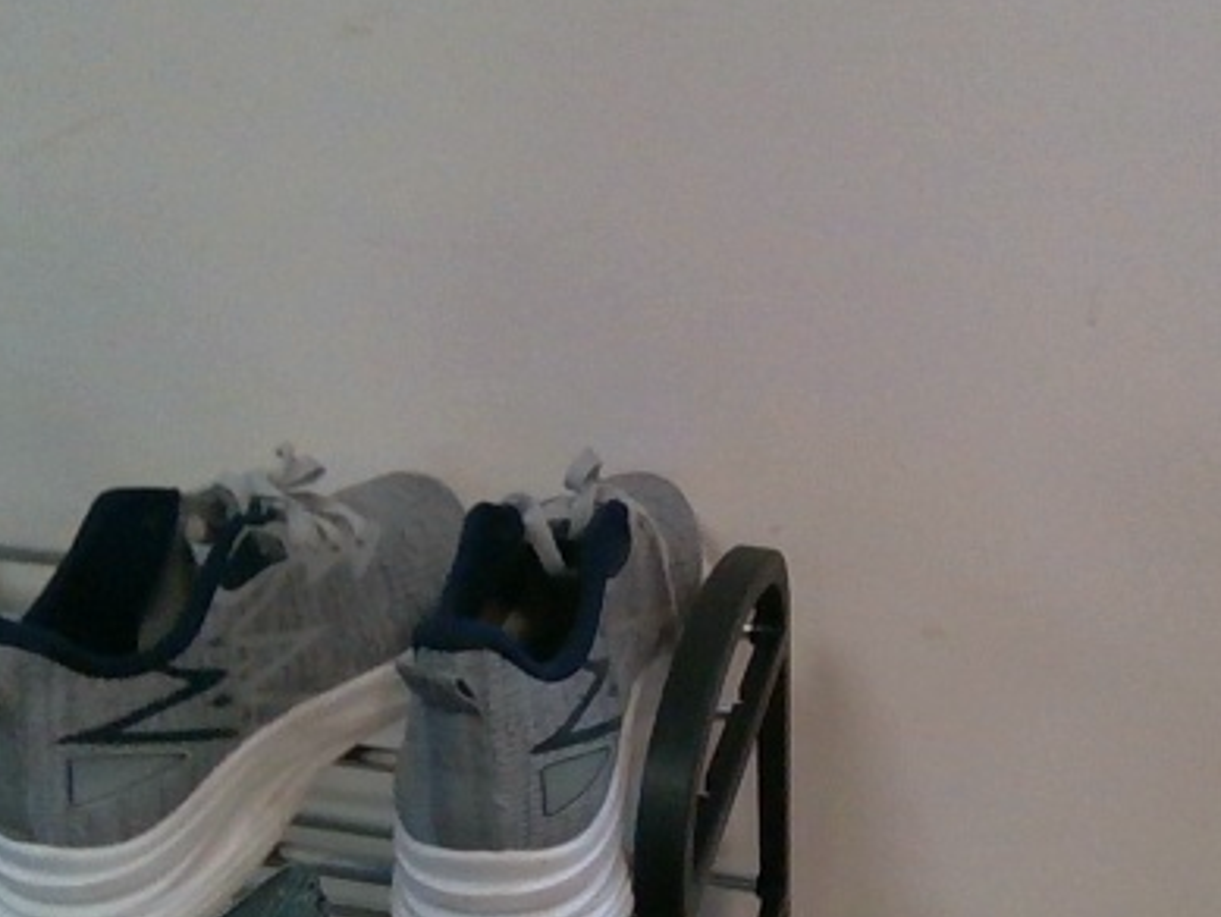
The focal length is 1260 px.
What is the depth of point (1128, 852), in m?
0.639
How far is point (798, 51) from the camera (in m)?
0.459
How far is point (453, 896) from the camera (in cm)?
36.8
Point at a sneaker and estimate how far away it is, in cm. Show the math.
Pixel: (211, 645)
Edge pixels: (76, 542), (300, 800)
Size in the image = √((300 − 76)² + (800 − 542)²) = 342 px
Physical size ≈ 11.4 cm
Depth = focal length × physical size ÷ size in the image = 1260 × 11.4 ÷ 342 = 42.0 cm
